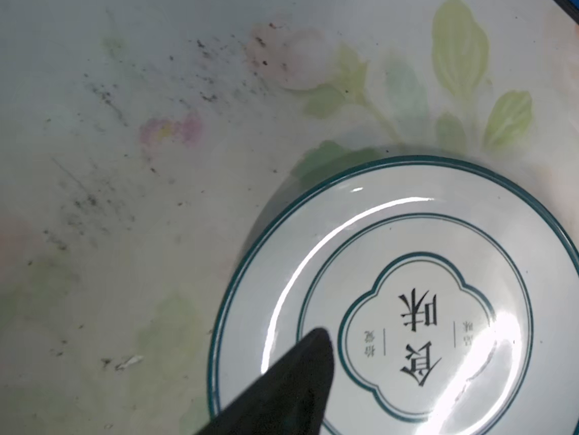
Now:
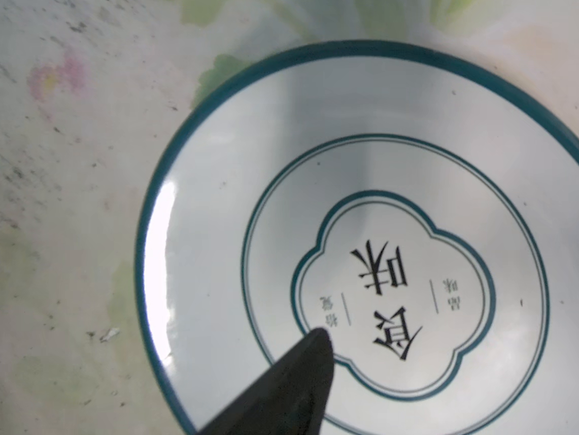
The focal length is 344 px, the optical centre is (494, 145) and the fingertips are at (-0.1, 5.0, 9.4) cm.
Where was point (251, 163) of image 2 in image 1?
[341, 222]
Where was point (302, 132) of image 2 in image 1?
[386, 206]
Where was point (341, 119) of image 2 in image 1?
[416, 201]
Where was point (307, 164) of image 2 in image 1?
[381, 228]
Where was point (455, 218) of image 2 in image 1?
[479, 278]
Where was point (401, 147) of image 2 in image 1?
[452, 225]
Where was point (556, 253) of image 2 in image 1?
[543, 307]
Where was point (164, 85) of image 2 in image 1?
[271, 152]
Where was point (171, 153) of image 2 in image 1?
[289, 209]
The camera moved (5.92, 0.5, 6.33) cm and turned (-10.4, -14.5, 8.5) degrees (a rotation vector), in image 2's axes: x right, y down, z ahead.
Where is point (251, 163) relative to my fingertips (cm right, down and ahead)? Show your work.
Match in image 1: (341, 222)
Lens distortion: small
With the camera's turn undone = (341, 222) rotated by (10.4, 14.5, -8.5) degrees = (446, 169)
Shift in x = 446 - 251 = 195 px
Pixels from centre = 446 - 494 = -48 px
Depth = (focal length * move right - pixels from centre * move ahead) / shift = (344 * 5.92 - (-48) * 6.33) / 195 = (2036.48 - (-303.84)) / 195 = 2340.32 / 195 = 12.0 cm
Right of the camera = (x - centre x) * depth / focal length = (251 - 494) * 12.0 / 344 = -8.5 cm
Down from the camera = (y - centre y) * depth / focal length = (163 - 145) * 12.0 / 344 = 0.6 cm
From the fingertips = (right, down, depth) - fingertips = (-8.5, 0.6, 12.0) - (-0.1, 5.0, 9.4) = (-8.4, -4.4, 2.6) cm
Between the fingers? no
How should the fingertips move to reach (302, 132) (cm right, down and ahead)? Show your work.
Match in image 1: (386, 206)
Lens distortion: small
With the camera's turn undone = (386, 206) rotated by (10.4, 14.5, -8.5) degrees = (482, 150)
Shift in x = 482 - 302 = 180 px
Pixels from centre = 482 - 494 = -12 px
Depth = (focal length * move right - pixels from centre * move ahead) / shift = (344 * 5.92 - (-12) * 6.33) / 180 = (2036.48 - (-75.96)) / 180 = 2112.44 / 180 = 11.7 cm
Right of the camera = (x - centre x) * depth / focal length = (302 - 494) * 11.7 / 344 = -6.5 cm
Down from the camera = (y - centre y) * depth / focal length = (132 - 145) * 11.7 / 344 = -0.4 cm
From the fingertips = (right, down, depth) - fingertips = (-6.5, -0.4, 11.7) - (-0.1, 5.0, 9.4) = (-6.4, -5.4, 2.3) cm
Between the fingers? no
